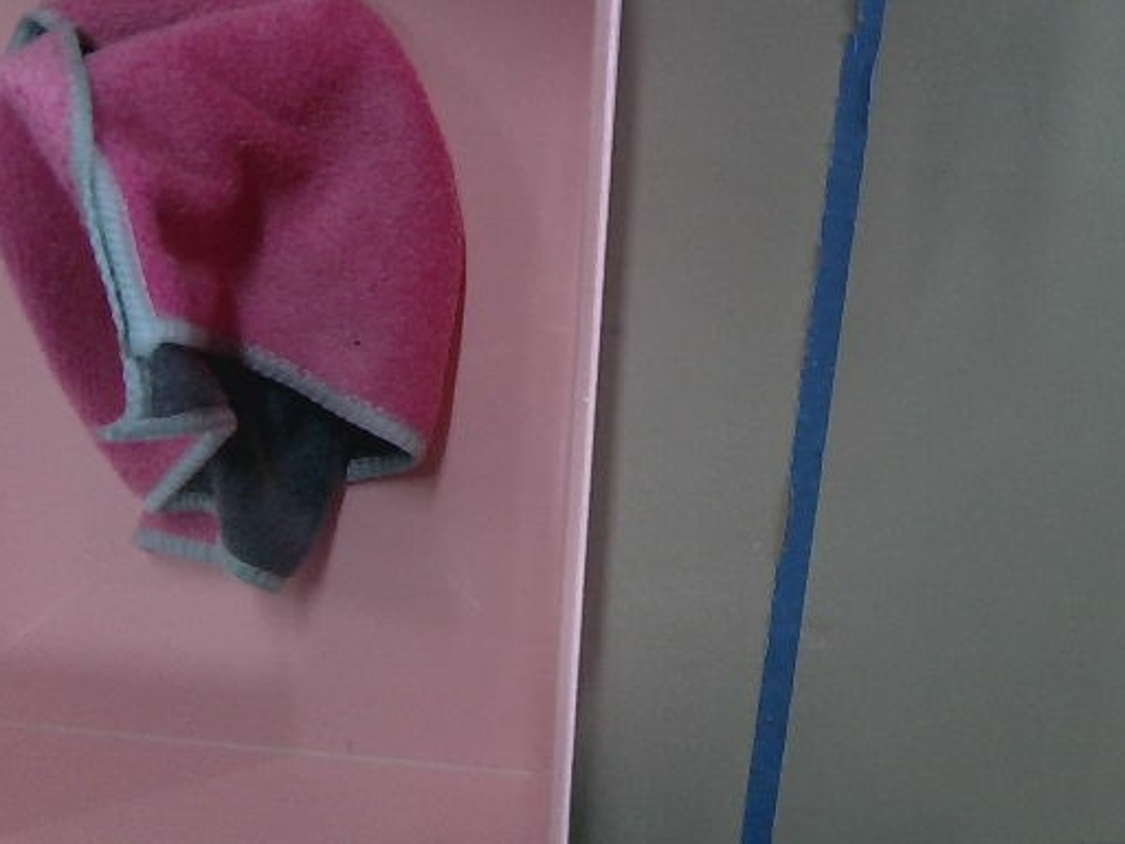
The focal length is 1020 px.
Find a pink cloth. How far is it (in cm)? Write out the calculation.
Location: (207, 179)
Opposite edges: (49, 357), (441, 139)
Apparent span = sqrt((441 - 49)**2 + (357 - 139)**2) = 449 px
Real span ~ 11.6 cm
Depth = focal length * real span / apparent span = 1020 * 11.6 / 449 = 26.4 cm
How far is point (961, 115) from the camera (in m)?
0.298
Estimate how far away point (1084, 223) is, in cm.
30.2
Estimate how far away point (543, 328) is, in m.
0.311
